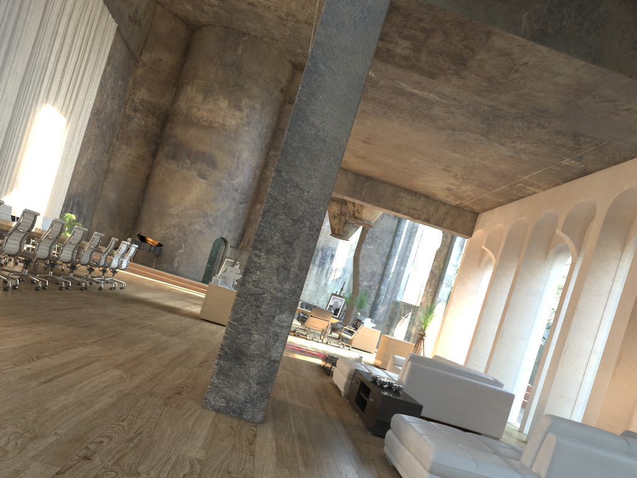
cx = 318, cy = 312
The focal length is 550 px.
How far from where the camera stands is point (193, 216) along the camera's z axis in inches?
965

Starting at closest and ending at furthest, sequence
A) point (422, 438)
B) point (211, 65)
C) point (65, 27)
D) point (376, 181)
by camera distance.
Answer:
point (422, 438), point (376, 181), point (65, 27), point (211, 65)

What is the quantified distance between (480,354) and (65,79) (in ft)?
51.8

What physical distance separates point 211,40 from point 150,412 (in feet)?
82.0

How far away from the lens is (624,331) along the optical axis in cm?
606

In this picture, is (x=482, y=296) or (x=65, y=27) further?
(x=482, y=296)

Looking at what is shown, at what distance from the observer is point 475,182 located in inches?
385

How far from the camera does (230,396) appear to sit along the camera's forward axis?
3931mm

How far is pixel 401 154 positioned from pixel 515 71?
16.4 ft

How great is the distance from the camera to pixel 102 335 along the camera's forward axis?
18.3 ft

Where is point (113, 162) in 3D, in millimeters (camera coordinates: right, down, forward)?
(-9135, -6719, 24365)

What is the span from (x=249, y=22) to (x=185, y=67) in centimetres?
401

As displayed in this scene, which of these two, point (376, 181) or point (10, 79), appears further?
point (10, 79)

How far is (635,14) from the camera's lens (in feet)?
13.4

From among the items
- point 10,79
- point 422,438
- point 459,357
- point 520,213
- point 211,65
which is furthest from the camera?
point 459,357

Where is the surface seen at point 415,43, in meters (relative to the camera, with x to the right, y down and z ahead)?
(0.81, -2.24, 4.55)

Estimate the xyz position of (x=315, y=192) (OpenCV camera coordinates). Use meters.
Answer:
(-0.02, -0.86, 3.93)

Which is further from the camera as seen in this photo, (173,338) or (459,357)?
(459,357)

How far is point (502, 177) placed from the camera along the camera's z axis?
357 inches

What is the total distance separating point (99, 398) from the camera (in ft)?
11.0

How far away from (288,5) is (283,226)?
66.9ft

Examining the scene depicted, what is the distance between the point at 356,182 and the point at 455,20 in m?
7.62

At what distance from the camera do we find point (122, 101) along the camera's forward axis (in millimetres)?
23656
